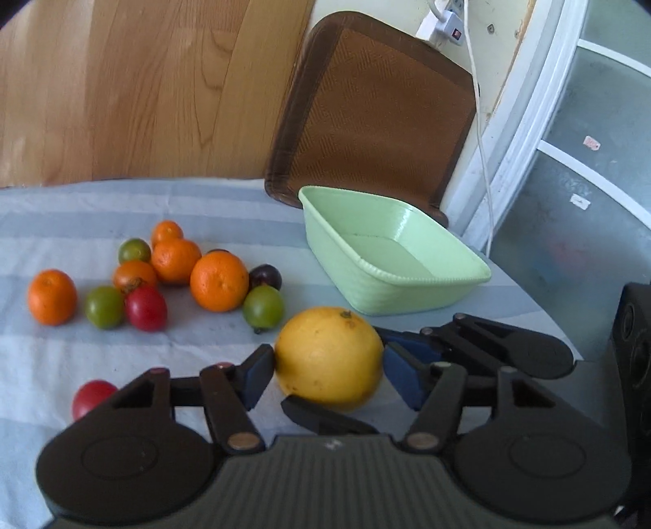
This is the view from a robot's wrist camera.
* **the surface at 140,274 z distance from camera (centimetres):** 17.0
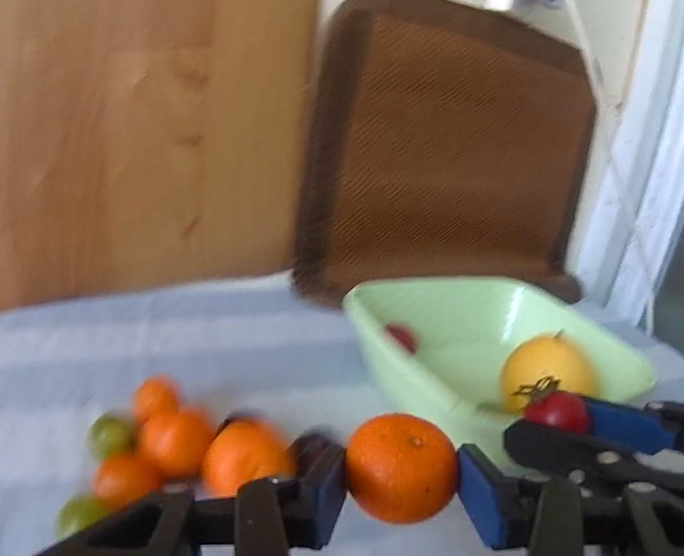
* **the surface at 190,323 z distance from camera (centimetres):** 38.3
